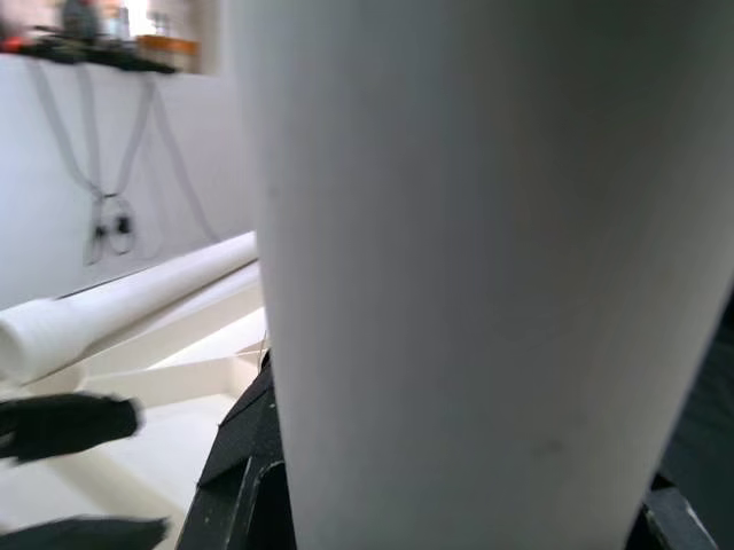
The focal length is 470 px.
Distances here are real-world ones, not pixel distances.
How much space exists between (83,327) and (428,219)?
0.35 m

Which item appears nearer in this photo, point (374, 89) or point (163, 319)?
point (374, 89)

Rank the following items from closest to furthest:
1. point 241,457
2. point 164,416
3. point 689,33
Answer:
point 689,33
point 241,457
point 164,416

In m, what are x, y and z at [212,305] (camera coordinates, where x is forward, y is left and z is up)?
(0.430, 0.143, -0.033)

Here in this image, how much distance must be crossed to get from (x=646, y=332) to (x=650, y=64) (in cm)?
2.6

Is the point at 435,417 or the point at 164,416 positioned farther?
the point at 164,416

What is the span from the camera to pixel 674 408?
0.190 ft

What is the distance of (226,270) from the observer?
18.08 inches

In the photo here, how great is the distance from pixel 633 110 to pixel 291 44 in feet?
0.10

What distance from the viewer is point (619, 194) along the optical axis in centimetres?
4.2

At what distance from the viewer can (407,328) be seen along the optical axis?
0.05 m

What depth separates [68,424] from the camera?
194 mm

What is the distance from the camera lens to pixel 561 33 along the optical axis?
0.123 feet

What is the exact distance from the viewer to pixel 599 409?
0.168 feet

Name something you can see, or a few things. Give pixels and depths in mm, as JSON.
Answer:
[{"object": "leg", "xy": [459, 252], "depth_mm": 44}]

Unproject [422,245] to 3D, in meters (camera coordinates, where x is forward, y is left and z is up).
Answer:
(0.045, -0.005, 0.002)

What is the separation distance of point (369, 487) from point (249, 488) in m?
0.02

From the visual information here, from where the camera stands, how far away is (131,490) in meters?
0.26
